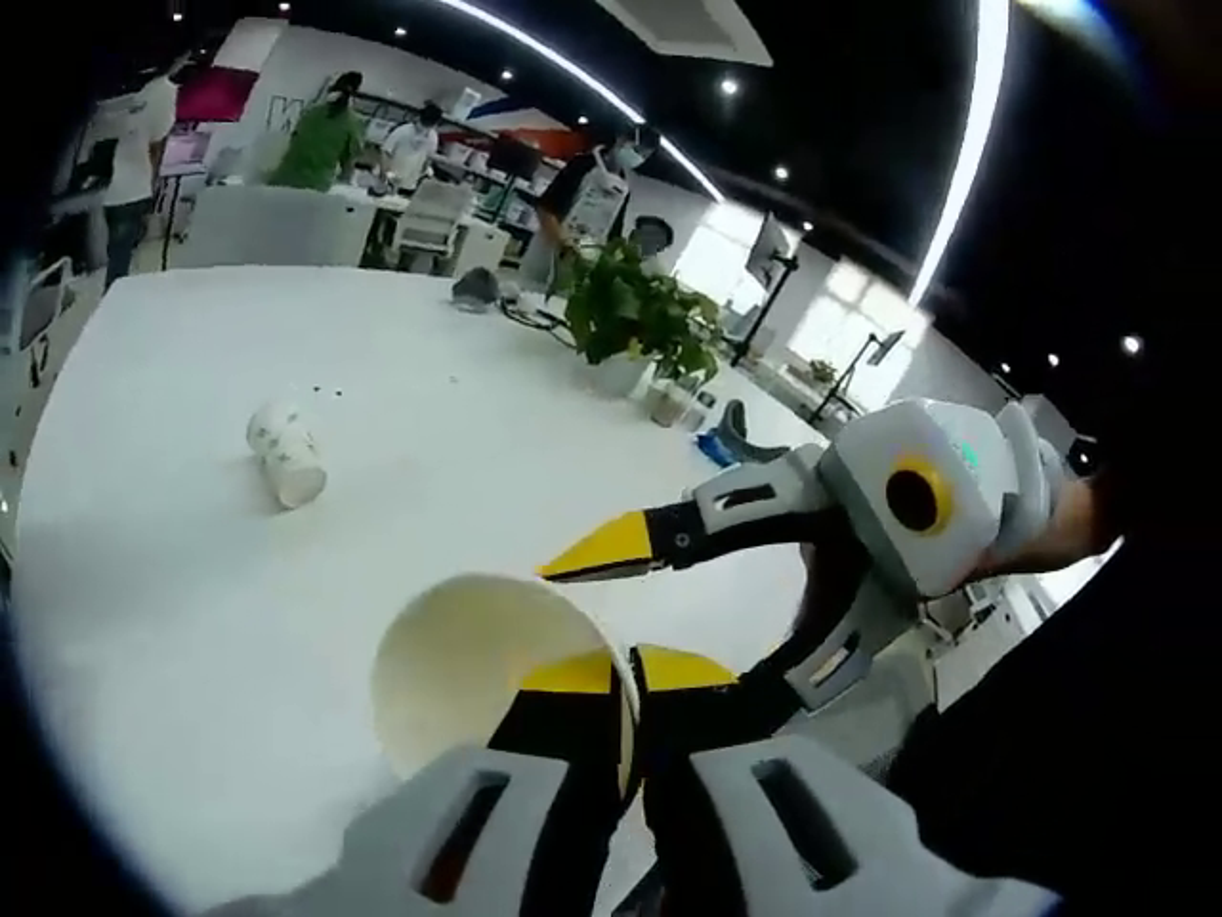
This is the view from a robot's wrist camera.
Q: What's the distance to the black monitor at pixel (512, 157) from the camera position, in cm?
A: 297.8 cm
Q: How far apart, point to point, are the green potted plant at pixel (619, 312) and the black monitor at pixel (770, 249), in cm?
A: 170.3 cm
